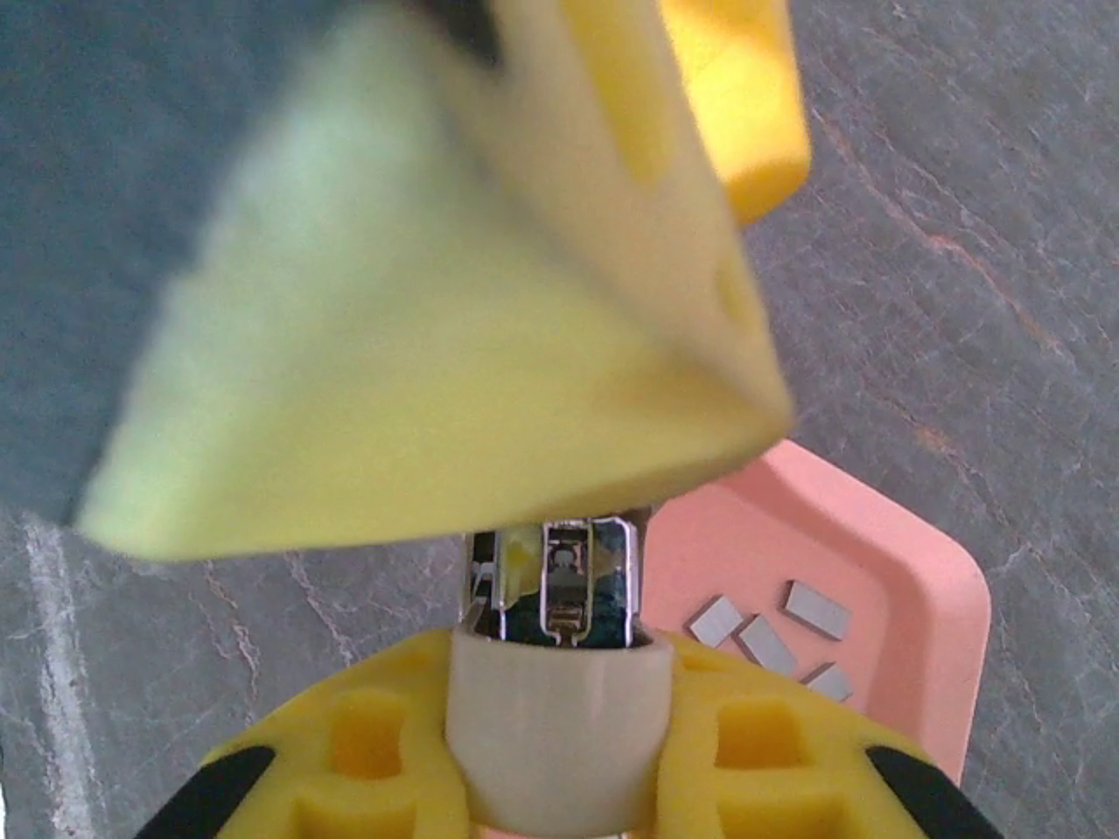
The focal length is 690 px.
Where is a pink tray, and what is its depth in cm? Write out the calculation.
Location: (787, 520)
Opposite edges: (799, 661), (882, 497)
Size in the image = sqrt((882 - 799)^2 + (661 - 497)^2) = 184 px
True size: about 7.0 cm
Distance = focal length * true size / size in the image = 690 * 7.0 / 184 = 26.2 cm
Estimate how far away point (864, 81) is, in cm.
37.9
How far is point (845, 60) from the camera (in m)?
0.381
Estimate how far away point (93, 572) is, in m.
0.210
